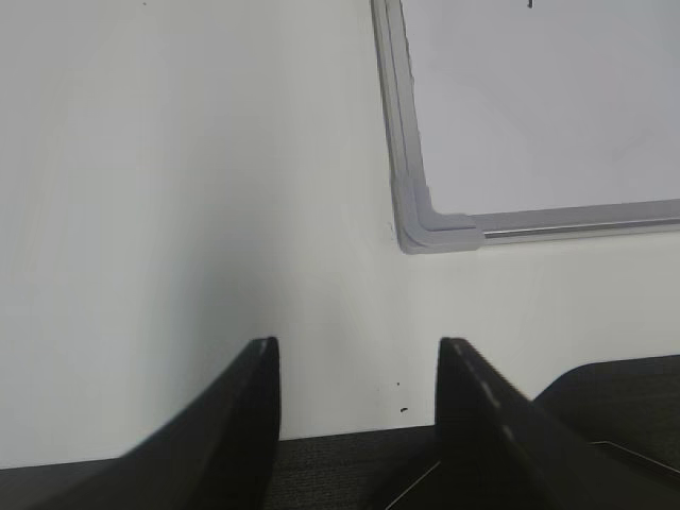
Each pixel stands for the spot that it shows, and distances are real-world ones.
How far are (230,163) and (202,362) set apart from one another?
0.405 ft

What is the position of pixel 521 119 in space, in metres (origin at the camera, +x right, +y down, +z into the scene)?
(0.117, -0.076, 0.339)

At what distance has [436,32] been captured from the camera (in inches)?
14.09

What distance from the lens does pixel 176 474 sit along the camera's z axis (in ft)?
0.224

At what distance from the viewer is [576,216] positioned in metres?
0.317

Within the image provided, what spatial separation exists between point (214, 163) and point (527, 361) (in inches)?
8.77

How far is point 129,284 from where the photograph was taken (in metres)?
0.307

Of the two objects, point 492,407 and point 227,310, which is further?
point 227,310

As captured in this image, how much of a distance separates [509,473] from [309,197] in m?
0.263

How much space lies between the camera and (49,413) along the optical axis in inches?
11.24

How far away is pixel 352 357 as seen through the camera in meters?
0.297

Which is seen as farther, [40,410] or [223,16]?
[223,16]

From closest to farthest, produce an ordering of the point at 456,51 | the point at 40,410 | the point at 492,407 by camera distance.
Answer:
the point at 492,407 → the point at 40,410 → the point at 456,51

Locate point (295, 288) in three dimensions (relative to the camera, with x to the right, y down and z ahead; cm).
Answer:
(-2.6, 3.0, 30.8)

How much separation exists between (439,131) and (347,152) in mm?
60

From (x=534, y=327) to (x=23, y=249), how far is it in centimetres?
30.3

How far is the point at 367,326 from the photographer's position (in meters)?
0.302

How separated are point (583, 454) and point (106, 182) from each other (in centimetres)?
31.6

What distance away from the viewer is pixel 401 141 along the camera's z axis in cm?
33.1

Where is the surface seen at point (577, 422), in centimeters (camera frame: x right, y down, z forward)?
(13.0, 10.1, 28.9)

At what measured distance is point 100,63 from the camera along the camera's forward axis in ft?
1.153

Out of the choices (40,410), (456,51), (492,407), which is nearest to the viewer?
(492,407)

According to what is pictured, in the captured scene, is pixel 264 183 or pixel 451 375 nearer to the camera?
pixel 451 375
